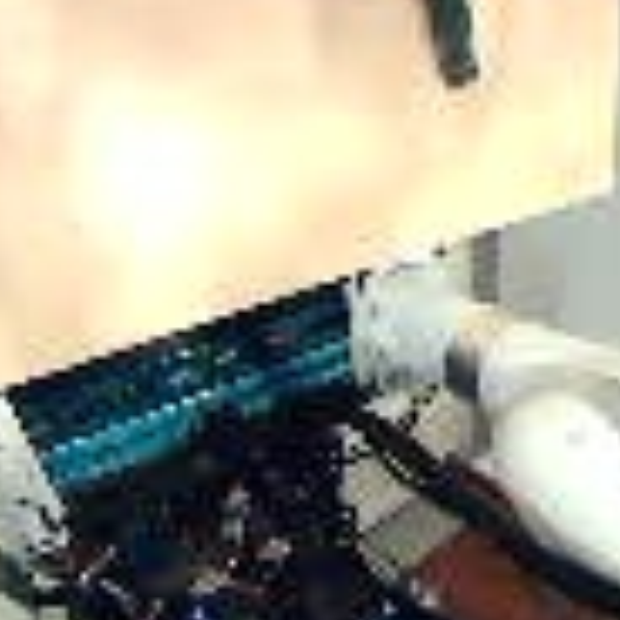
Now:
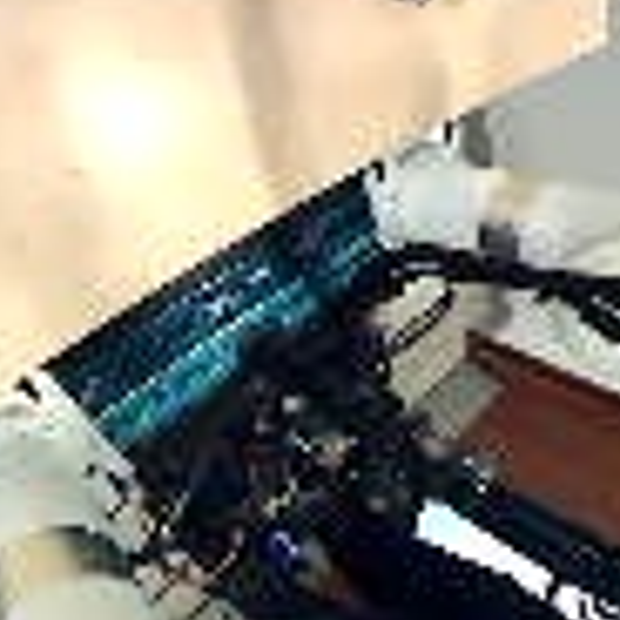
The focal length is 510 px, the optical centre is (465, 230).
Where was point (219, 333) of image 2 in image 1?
[176, 404]
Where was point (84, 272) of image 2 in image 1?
[67, 317]
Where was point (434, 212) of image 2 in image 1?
[409, 331]
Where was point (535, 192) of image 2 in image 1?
[507, 328]
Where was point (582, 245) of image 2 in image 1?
[529, 392]
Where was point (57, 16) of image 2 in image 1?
[93, 79]
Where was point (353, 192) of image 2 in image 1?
[333, 297]
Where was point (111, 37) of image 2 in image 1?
[137, 109]
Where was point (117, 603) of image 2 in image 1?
out of view
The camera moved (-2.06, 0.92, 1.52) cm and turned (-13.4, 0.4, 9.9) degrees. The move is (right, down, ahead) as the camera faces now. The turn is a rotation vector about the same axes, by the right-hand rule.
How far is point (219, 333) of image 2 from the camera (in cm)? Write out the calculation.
Match in image 1: (176, 404)
Lens distortion: too large to triangulate
Estimated depth ≈ 42.0 cm
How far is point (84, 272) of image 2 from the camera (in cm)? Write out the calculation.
Match in image 1: (67, 317)
Lens distortion: too large to triangulate
Estimated depth ≈ 27.6 cm
